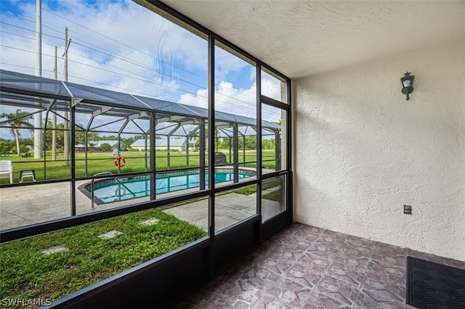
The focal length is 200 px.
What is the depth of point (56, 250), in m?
2.656
